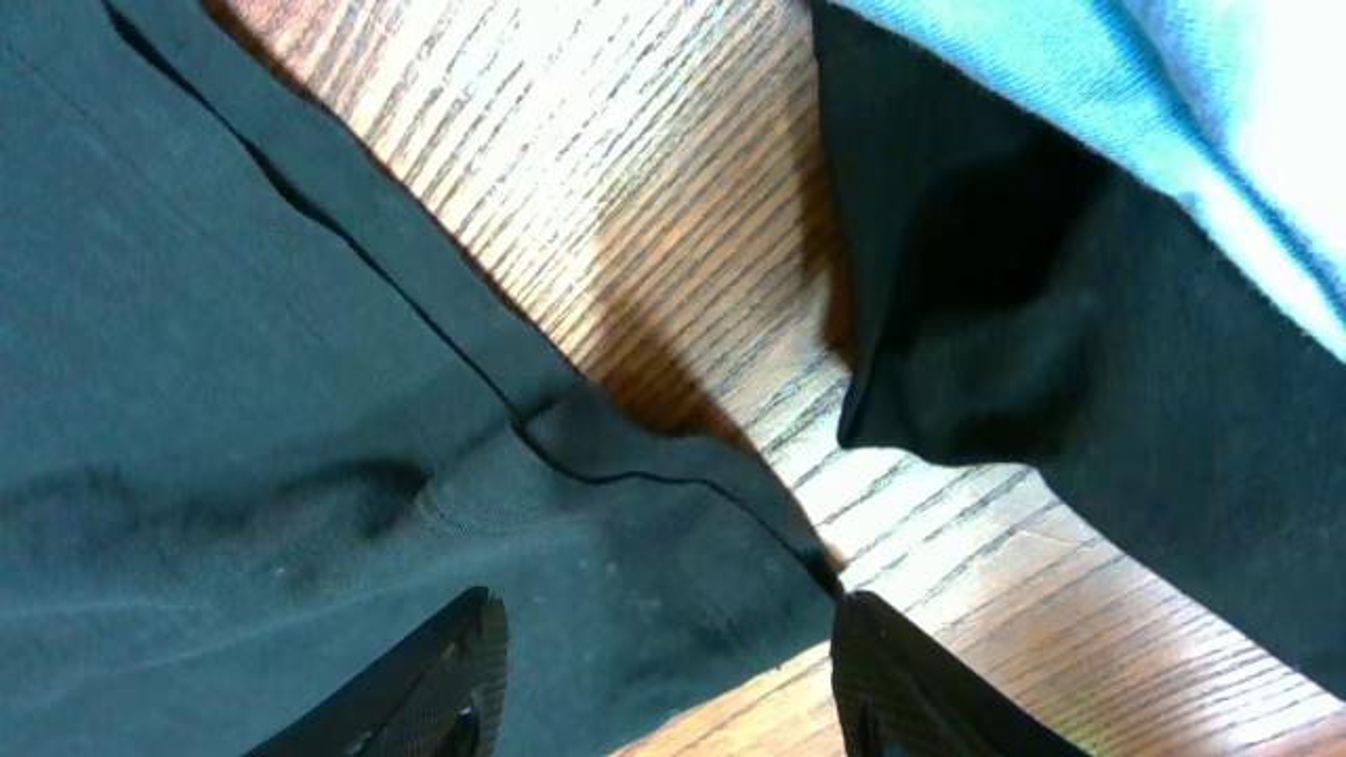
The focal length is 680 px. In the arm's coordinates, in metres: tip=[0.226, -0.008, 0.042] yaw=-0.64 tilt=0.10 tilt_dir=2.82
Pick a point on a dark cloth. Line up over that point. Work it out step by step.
Dark cloth: at (1077, 350)
Going straight down, the gripper lands at: (690, 438)
Gap right in the image ~ 0.056 m
Gap up in the image ~ 0.033 m
Image right, in the arm's axes = (cos(yaw), sin(yaw)) = (cos(-0.64), sin(-0.64)) = (0.802, -0.597)
Image up, in the arm's axes = (-sin(yaw), cos(yaw)) = (0.597, 0.802)
Move = gap right * image right + gap up * image up = 0.056 * (0.802, -0.597) + 0.033 * (0.597, 0.802) = (0.065, -0.007) m
New position = tip + move = (0.226, -0.008) + (0.065, -0.007) = (0.291, -0.015) m
Distance to move = sqrt(0.065**2 + (-0.007)**2) = 0.065 m
Lined up before moving (within 0.02 m)? 0.065 >= 0.02, so no
